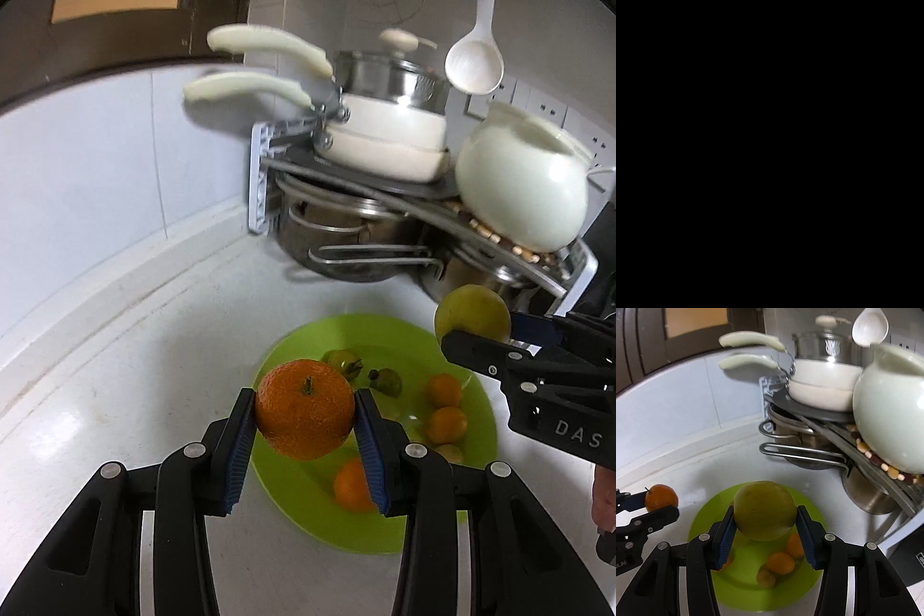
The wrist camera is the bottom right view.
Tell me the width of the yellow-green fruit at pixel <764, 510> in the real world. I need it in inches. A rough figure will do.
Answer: 2 inches.
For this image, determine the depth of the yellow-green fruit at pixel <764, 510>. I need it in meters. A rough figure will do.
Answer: 0.09 meters.
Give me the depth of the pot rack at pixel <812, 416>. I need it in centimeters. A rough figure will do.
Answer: 22 centimeters.
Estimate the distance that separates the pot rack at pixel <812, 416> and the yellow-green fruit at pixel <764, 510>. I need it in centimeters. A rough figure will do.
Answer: 18 centimeters.
